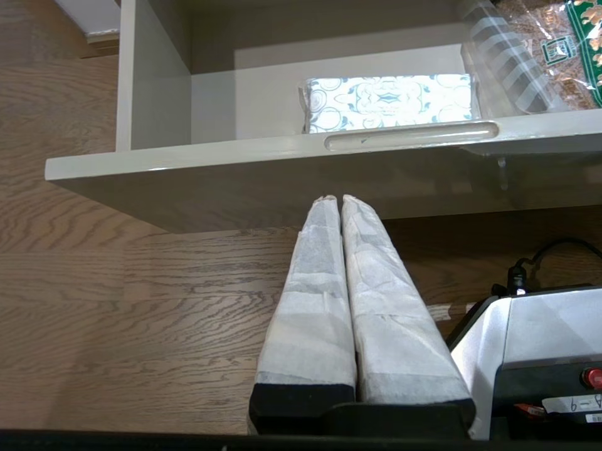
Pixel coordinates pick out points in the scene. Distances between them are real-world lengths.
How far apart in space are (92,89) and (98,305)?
555 millimetres

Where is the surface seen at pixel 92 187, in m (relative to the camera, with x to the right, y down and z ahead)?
(-0.174, -0.032, 0.344)

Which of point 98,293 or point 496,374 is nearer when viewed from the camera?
point 496,374

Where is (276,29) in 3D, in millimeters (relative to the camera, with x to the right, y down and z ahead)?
(-33, -272, 568)

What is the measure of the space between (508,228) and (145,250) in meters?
0.80

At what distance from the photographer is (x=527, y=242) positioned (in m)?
0.84

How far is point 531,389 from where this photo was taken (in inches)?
22.63

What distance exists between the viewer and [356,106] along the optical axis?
0.49 metres

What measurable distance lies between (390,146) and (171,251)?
0.74m

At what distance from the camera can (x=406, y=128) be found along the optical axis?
29.8 centimetres

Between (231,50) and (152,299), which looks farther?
(152,299)

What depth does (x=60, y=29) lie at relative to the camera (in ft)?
3.38

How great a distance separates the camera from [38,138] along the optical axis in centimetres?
104.9

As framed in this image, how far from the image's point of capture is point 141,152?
0.32 m

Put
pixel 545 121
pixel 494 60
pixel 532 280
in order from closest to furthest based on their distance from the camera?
pixel 545 121 < pixel 494 60 < pixel 532 280

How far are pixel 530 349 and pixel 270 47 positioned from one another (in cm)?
56.3

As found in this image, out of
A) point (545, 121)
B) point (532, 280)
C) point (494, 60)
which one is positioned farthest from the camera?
point (532, 280)

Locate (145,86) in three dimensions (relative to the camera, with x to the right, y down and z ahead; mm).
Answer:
(-157, -142, 418)

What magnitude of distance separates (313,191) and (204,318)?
23.82 inches

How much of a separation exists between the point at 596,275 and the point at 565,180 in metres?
0.58

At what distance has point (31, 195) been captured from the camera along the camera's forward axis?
1.01m

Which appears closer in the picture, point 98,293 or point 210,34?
point 210,34

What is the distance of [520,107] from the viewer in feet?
1.45
